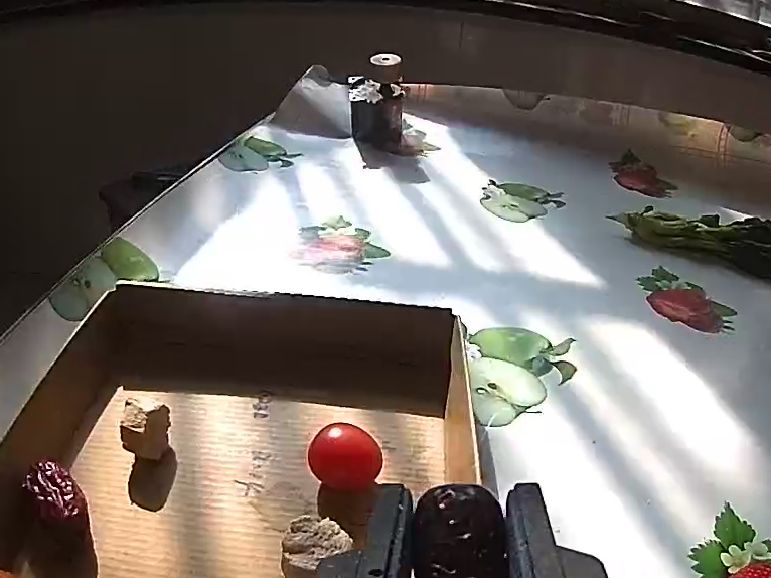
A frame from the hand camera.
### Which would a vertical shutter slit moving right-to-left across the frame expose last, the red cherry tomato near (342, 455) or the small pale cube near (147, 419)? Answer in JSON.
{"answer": "the small pale cube"}

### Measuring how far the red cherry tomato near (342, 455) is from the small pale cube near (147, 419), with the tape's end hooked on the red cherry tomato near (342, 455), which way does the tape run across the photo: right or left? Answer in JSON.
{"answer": "left"}

